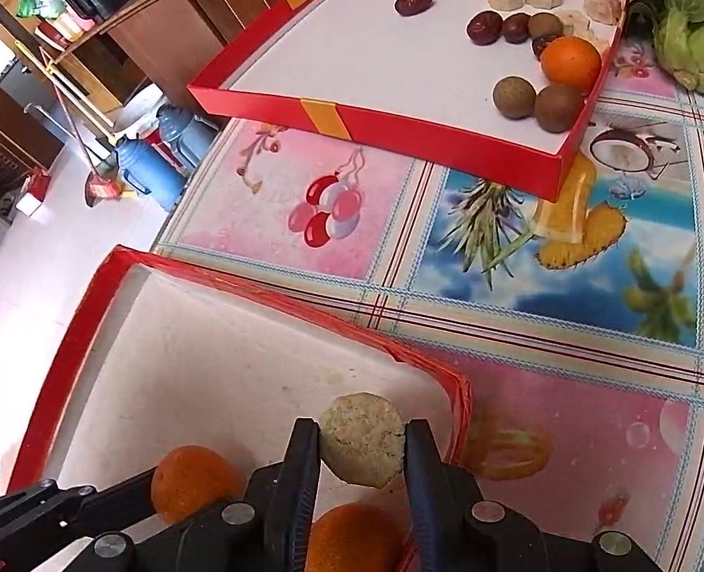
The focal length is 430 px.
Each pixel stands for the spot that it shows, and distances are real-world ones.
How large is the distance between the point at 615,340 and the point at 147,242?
173.6cm

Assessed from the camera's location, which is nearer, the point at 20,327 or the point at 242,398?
the point at 242,398

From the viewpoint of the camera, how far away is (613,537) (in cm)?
6.0

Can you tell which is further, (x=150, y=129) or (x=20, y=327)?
(x=20, y=327)

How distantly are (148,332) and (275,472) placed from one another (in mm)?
158

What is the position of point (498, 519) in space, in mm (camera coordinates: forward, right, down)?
(72, 29, 45)

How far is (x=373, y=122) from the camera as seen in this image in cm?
20.3

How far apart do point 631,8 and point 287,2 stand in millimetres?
270

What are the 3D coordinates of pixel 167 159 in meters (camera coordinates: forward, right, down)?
(1.499, -0.709, -0.499)

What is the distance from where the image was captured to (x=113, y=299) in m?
0.220

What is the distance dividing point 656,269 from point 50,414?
31.4 centimetres

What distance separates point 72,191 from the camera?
2223mm

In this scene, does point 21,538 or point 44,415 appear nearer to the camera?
point 21,538

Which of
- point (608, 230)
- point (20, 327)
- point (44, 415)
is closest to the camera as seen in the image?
point (608, 230)

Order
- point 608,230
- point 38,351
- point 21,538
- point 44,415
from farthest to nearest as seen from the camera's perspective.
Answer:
1. point 38,351
2. point 44,415
3. point 608,230
4. point 21,538

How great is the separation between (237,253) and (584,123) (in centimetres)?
19.0

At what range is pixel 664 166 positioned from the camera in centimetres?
16.3

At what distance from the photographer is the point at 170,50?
1175 millimetres

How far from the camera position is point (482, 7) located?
0.834ft

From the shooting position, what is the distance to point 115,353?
220 mm

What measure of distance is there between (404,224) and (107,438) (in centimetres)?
19.3

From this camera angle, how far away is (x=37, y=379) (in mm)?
1538

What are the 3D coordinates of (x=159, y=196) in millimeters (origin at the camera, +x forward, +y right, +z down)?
(1532, -747, -358)
